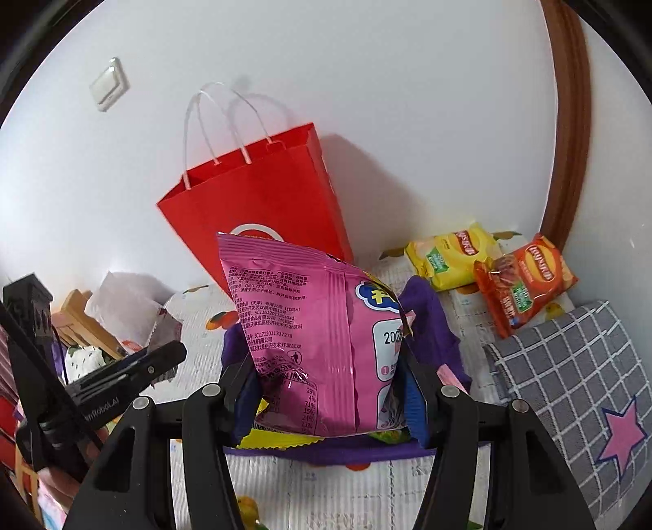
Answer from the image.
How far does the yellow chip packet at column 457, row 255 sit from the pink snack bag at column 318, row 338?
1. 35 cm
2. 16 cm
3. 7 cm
1
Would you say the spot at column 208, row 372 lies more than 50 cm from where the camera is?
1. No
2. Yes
1
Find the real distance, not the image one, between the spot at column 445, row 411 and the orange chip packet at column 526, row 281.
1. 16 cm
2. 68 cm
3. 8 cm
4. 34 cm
4
